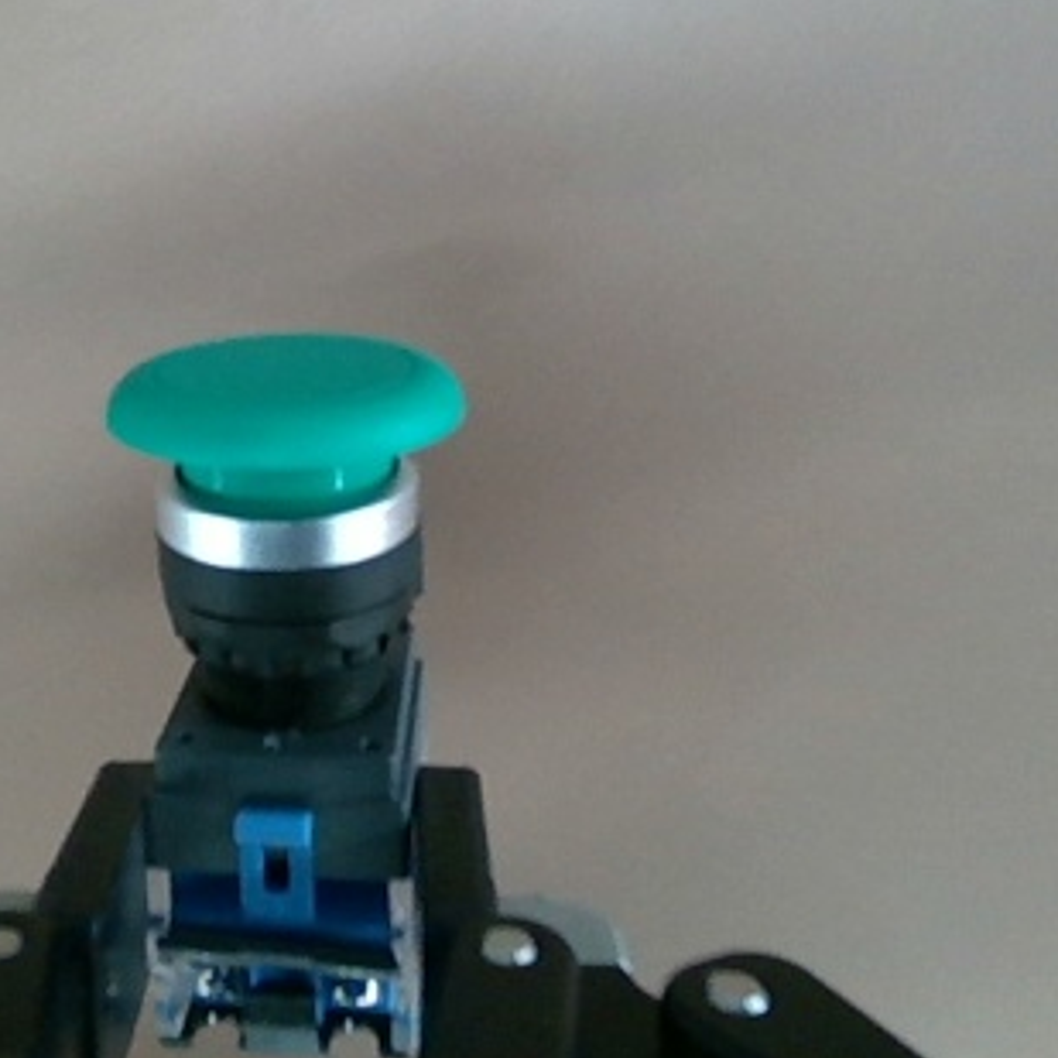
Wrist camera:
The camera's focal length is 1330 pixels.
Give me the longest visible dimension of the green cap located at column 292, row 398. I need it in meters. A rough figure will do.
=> 0.04
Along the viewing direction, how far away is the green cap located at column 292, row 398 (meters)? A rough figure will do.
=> 0.14
